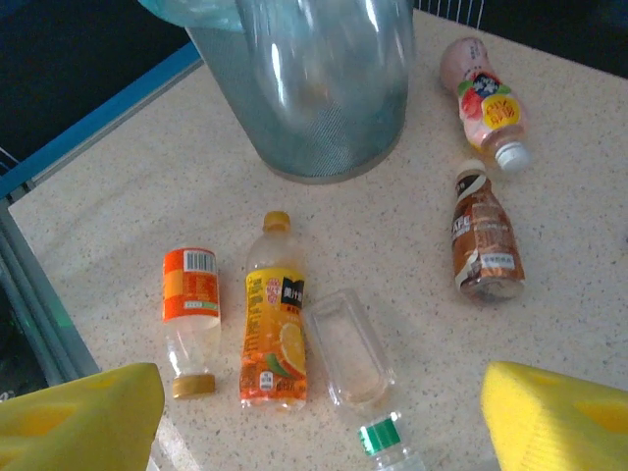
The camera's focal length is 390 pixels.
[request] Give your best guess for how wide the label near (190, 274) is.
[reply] I'd estimate 0.053 meters.
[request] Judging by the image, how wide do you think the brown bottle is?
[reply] roughly 0.054 meters
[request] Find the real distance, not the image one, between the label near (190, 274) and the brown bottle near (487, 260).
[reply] The distance is about 0.287 meters.
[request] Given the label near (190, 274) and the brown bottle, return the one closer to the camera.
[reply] The brown bottle, it seems.
